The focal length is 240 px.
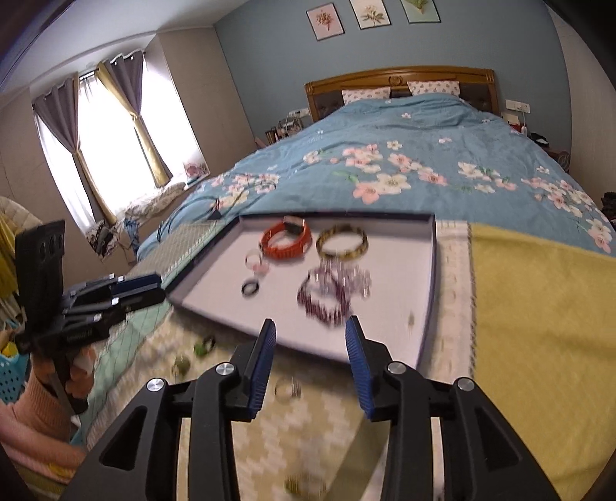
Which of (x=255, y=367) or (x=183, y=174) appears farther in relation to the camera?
(x=183, y=174)

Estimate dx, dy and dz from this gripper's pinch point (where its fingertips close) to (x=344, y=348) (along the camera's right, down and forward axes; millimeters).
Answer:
(28, 30, 55)

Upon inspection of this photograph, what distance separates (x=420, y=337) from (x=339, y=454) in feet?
0.360

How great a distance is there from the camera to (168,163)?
208.2 cm

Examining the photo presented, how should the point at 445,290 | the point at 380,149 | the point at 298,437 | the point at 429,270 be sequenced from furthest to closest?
the point at 380,149 → the point at 429,270 → the point at 445,290 → the point at 298,437

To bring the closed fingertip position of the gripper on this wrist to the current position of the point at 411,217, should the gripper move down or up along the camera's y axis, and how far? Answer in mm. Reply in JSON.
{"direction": "up", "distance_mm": 94}

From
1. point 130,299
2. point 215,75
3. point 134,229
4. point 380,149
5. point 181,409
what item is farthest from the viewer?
point 215,75

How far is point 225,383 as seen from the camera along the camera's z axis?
0.227 ft

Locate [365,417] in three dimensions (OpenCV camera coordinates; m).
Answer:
(0.039, 0.105, 0.137)

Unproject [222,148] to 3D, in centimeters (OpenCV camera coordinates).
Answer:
(-98.6, -133.7, 231.9)

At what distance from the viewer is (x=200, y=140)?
6.745 ft

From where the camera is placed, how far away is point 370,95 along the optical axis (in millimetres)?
1549

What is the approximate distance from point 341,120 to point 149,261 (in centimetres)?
155.9

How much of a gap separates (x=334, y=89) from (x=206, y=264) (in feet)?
7.343

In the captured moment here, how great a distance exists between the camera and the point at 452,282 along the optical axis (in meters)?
0.199

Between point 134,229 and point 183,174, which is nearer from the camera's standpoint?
point 134,229

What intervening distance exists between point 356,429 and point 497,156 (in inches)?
38.67

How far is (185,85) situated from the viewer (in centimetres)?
167.6

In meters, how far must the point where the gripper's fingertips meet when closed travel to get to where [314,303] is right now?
0.099

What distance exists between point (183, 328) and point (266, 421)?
16.4 centimetres

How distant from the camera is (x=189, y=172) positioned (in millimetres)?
2268

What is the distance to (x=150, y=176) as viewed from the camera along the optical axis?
201.6 cm

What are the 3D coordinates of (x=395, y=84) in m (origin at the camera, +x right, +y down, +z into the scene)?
(0.742, -1.561, 1.485)

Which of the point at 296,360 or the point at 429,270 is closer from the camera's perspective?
the point at 296,360

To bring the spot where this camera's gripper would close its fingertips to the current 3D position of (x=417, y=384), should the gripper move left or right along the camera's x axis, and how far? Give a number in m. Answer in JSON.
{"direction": "right", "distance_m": 0.035}

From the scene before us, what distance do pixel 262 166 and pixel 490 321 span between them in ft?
3.853

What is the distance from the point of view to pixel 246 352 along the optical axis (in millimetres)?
90
